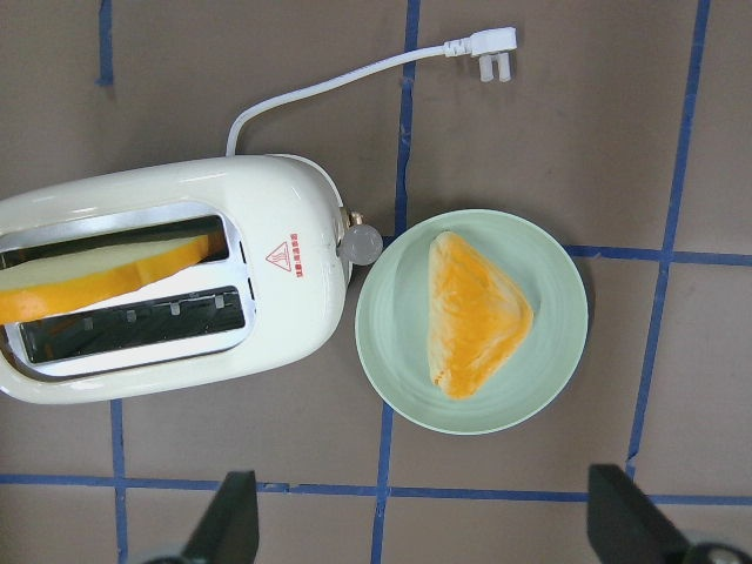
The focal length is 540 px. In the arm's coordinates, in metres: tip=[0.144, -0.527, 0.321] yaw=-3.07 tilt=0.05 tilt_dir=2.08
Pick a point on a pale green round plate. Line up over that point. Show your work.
Pale green round plate: pixel (393, 304)
Where the gripper would land: (385, 298)
Error right in the picture ≈ 0.008 m
Error up in the picture ≈ -0.006 m
Picture right, in the arm's axes = (cos(yaw), sin(yaw)) = (cos(-3.07), sin(-3.07)) = (-0.997, -0.072)
Picture up, in the arm's axes = (-sin(yaw), cos(yaw)) = (0.072, -0.997)
Move = error right · picture right + error up · picture up = 0.008 · (-0.997, -0.072) + (-0.006) · (0.072, -0.997) = (-0.008, 0.005) m
New position = tip + move = (0.144, -0.527) + (-0.008, 0.005) = (0.136, -0.522) m
Distance to move = √((-0.008)² + 0.005²) = 0.009 m
Lined up before moving (within 0.02 m)? 0.009 < 0.02, so yes
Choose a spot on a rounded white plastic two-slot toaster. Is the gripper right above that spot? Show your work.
Rounded white plastic two-slot toaster: pixel (254, 308)
Where the gripper would land: (385, 298)
Error right in the picture ≈ -0.081 m
Error up in the picture ≈ 0.022 m
Picture right, in the arm's axes = (cos(yaw), sin(yaw)) = (cos(-3.07), sin(-3.07)) = (-0.997, -0.072)
Picture up, in the arm's axes = (-sin(yaw), cos(yaw)) = (0.072, -0.997)
Move = error right · picture right + error up · picture up = -0.081 · (-0.997, -0.072) + 0.022 · (0.072, -0.997) = (0.082, -0.016) m
New position = tip + move = (0.144, -0.527) + (0.082, -0.016) = (0.226, -0.543) m
Distance to move = √(0.082² + (-0.016)²) = 0.084 m
Lined up (within 0.02 m)? 0.084 ≥ 0.02, so no
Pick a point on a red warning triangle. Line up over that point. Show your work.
Red warning triangle: pixel (277, 257)
Where the gripper would land: (385, 298)
Error right in the picture ≈ -0.064 m
Error up in the picture ≈ 0.052 m
Picture right, in the arm's axes = (cos(yaw), sin(yaw)) = (cos(-3.07), sin(-3.07)) = (-0.997, -0.072)
Picture up, in the arm's axes = (-sin(yaw), cos(yaw)) = (0.072, -0.997)
Move = error right · picture right + error up · picture up = -0.064 · (-0.997, -0.072) + 0.052 · (0.072, -0.997) = (0.068, -0.047) m
New position = tip + move = (0.144, -0.527) + (0.068, -0.047) = (0.212, -0.574) m
Distance to move = √(0.068² + (-0.047)²) = 0.083 m
Lined up before moving (within 0.02 m)? 0.083 ≥ 0.02, so no
